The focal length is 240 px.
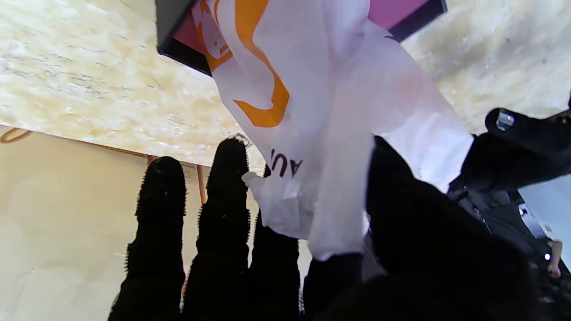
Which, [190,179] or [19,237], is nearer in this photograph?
[19,237]

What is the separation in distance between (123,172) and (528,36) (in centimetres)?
57.7

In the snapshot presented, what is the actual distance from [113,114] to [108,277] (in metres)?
0.186

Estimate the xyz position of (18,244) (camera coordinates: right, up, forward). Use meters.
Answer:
(-0.239, -0.080, 0.222)

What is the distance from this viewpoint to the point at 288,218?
0.092 meters

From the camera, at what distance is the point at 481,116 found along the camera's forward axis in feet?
1.715

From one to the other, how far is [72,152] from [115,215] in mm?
94

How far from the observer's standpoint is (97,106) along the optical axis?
265 millimetres

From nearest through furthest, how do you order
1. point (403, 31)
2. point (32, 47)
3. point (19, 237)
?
point (403, 31)
point (32, 47)
point (19, 237)

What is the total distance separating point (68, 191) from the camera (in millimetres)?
278

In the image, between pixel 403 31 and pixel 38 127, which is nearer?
pixel 403 31

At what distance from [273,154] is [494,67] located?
0.442 m

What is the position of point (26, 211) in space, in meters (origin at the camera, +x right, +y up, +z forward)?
(-0.247, -0.052, 0.238)

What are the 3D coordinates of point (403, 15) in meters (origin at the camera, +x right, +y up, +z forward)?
(0.087, 0.097, 0.163)

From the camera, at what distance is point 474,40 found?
0.297 metres

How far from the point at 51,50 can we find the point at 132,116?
102mm

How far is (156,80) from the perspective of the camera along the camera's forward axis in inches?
9.80

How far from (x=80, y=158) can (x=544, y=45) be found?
2.132 feet

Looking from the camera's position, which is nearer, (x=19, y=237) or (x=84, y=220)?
(x=19, y=237)

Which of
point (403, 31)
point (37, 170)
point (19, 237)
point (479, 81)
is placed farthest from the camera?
point (479, 81)

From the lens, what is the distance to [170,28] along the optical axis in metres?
0.123

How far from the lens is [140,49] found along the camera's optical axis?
0.705ft

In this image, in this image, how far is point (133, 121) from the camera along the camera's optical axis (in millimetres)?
300
